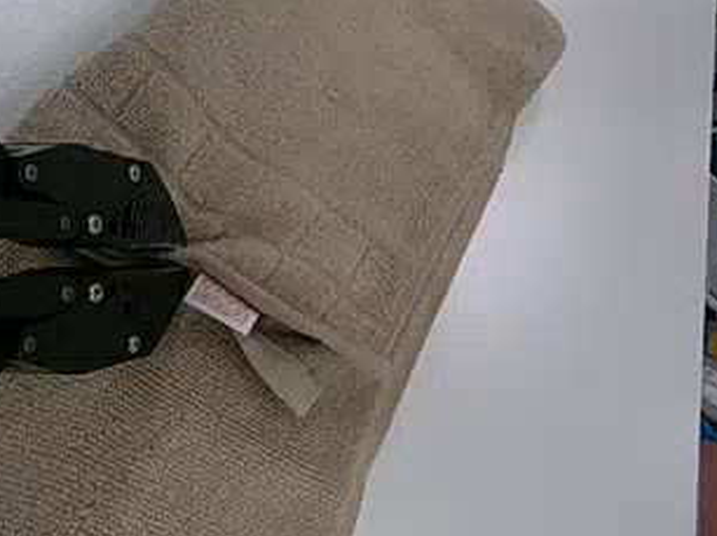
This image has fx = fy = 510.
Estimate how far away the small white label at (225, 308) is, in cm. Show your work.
Real size: about 2.7 cm
Edge pixels: (193, 287), (252, 326)
Size in pixels = sqrt((252 - 193)^2 + (326 - 287)^2) = 71 px
Depth = focal length * real size / size in pixels = 510 * 2.7 / 71 = 19.4 cm
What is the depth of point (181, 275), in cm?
18.2
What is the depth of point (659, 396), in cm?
34.5
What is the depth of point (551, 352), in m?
0.305
